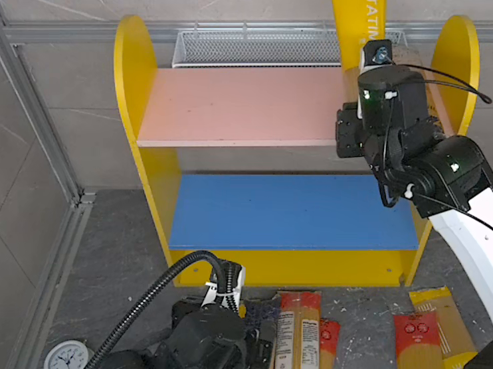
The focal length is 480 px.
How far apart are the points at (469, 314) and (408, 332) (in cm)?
15.7
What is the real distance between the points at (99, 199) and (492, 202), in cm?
101.3
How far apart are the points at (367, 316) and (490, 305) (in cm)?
49.9
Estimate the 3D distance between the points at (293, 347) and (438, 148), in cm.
51.6
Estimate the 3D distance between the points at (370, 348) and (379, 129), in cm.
55.4
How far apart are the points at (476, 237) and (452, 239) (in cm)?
3.2
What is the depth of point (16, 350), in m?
1.009
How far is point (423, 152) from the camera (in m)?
0.509
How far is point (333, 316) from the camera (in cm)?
101.1
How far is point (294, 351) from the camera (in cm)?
89.4
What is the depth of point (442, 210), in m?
0.497
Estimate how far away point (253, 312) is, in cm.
95.1
